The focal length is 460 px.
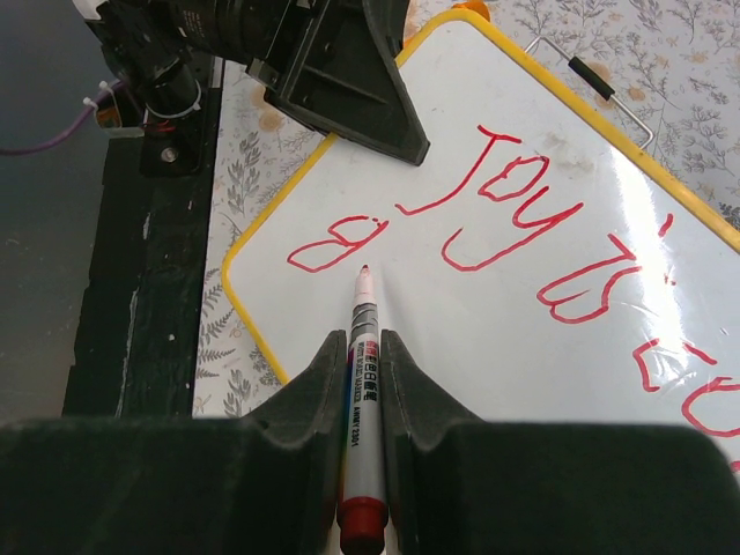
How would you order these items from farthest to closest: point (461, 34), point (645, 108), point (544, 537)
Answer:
point (645, 108), point (461, 34), point (544, 537)

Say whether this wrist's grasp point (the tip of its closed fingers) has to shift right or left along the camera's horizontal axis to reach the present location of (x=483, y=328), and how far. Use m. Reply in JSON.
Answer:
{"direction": "right", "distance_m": 0.057}

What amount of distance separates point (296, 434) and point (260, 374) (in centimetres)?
38.1

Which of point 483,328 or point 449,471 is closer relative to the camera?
point 449,471

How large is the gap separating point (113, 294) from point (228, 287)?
247 mm

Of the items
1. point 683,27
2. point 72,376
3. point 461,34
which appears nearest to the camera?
point 461,34

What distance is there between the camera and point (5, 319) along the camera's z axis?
0.456m

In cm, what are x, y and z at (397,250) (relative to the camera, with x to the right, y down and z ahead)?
(1.4, -1.7, 24.3)

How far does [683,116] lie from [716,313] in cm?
46.8

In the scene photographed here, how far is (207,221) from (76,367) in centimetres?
19.2

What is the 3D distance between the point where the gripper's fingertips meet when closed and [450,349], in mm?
89

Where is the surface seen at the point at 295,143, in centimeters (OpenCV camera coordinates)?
(-8.7, -16.0, 52.5)

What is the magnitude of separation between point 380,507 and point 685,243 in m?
0.180

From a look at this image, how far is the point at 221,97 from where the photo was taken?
553mm

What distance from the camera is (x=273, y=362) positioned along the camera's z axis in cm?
27.1

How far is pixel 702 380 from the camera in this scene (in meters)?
0.188

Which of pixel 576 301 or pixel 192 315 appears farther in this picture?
pixel 192 315

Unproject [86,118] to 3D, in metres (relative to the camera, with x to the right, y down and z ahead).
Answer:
(-0.344, -0.199, 0.544)

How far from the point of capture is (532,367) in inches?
8.40

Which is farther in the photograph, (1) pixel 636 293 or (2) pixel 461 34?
(2) pixel 461 34

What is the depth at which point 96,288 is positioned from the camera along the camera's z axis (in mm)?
466

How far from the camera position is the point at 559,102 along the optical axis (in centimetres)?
21.3

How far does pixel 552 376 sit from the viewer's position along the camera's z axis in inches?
8.26

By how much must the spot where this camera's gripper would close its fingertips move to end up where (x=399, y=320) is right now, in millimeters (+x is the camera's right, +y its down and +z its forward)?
(17, 1, 88)

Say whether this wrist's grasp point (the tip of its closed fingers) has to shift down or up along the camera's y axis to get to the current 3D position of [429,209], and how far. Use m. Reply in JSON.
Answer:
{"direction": "up", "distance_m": 0.057}

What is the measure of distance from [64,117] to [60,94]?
0.037m

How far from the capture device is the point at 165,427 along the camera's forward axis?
34 millimetres
